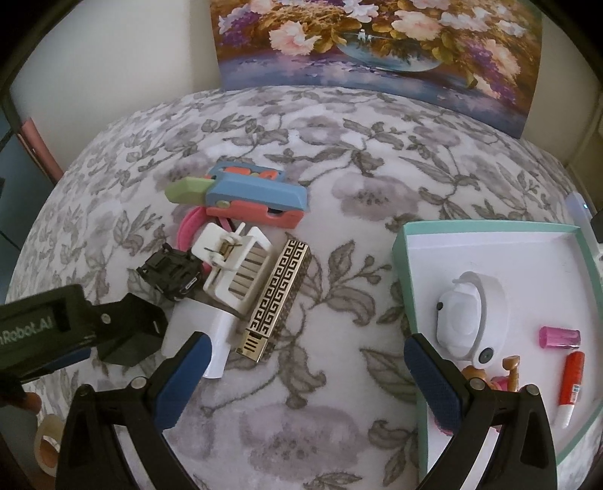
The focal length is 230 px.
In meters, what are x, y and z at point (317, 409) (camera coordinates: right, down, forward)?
(0.007, 0.087, 0.121)

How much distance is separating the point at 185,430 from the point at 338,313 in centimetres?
13.7

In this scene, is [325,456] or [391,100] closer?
[325,456]

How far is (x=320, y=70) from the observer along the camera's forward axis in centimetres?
28.6

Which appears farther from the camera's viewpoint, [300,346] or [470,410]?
[300,346]

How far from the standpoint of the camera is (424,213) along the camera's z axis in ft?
0.58

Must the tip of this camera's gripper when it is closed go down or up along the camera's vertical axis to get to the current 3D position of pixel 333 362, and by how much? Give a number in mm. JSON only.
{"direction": "down", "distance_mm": 23}

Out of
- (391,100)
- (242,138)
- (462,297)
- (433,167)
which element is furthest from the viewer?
(391,100)

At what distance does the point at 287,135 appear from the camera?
0.23m

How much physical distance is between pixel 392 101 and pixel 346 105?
0.276ft

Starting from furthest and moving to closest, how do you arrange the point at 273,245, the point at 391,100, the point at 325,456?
the point at 391,100, the point at 273,245, the point at 325,456

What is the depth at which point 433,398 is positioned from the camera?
7.1 cm

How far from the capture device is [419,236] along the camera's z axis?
0.15 m

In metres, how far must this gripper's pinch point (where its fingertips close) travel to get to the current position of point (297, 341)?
0.02

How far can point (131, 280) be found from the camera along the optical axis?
0.552ft

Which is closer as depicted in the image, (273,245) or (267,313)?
(267,313)

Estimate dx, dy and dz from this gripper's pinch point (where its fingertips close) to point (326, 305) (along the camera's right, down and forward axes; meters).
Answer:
(0.012, -0.011, 0.020)

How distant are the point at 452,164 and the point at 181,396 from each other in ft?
0.98

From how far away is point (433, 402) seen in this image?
70mm

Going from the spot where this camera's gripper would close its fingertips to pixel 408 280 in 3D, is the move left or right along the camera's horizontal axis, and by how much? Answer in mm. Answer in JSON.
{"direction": "right", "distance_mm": 61}

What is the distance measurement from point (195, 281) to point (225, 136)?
22.0cm

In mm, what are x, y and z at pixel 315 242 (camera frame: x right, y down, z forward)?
(7, -17, 171)

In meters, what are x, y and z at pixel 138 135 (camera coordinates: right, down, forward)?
(-0.322, -0.251, 0.308)

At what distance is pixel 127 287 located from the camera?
0.17 m

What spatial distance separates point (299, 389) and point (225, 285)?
77mm

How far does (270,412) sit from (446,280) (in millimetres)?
149

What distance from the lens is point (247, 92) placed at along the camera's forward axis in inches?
12.60
